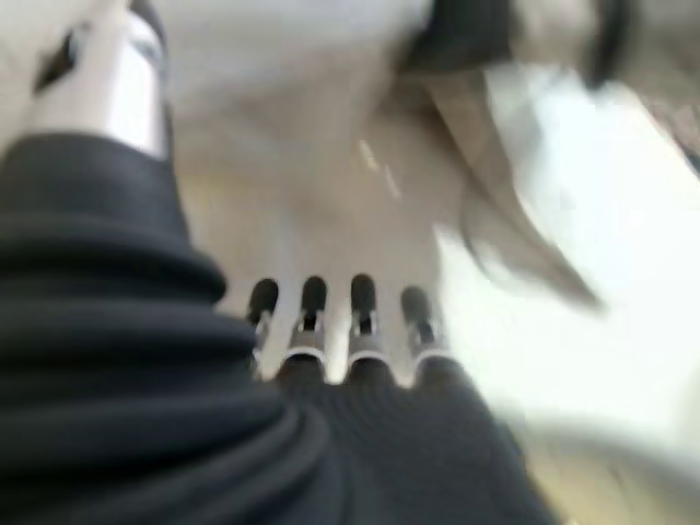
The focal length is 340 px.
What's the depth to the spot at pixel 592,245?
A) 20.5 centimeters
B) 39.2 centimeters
B) 39.2 centimeters
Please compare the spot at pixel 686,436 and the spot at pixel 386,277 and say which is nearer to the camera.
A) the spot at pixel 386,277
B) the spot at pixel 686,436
A) the spot at pixel 386,277
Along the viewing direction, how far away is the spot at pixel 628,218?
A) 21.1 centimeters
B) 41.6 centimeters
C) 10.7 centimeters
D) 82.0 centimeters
B) 41.6 centimeters
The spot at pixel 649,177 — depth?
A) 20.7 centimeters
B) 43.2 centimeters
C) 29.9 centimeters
B) 43.2 centimeters
